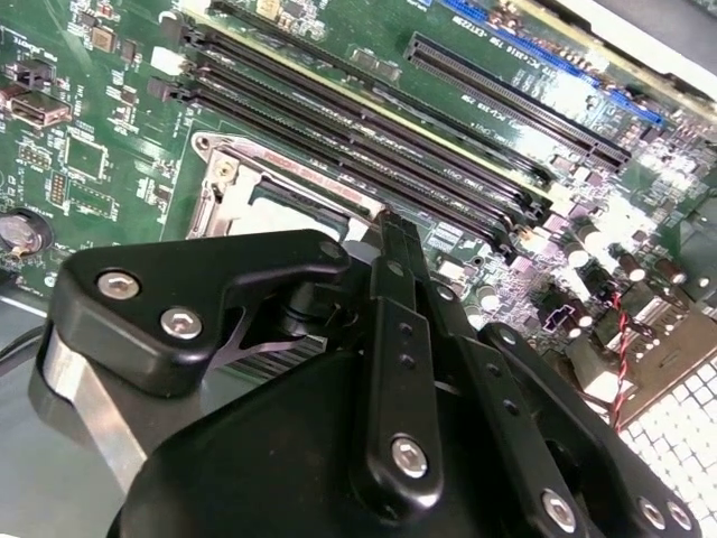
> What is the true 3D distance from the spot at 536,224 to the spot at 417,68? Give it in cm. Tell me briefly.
The straight-line distance between the spot at 536,224 and the spot at 417,68 is 7.7 cm.
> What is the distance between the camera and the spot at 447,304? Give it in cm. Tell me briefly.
The spot at 447,304 sits 12.0 cm from the camera.
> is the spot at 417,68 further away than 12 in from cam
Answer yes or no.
No.
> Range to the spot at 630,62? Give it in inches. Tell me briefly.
The camera is separated from the spot at 630,62 by 3.6 in.
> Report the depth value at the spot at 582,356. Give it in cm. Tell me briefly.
The distance from the camera to the spot at 582,356 is 20.2 cm.
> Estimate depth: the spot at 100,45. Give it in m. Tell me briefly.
Along the camera's viewing axis, the spot at 100,45 is 0.160 m out.
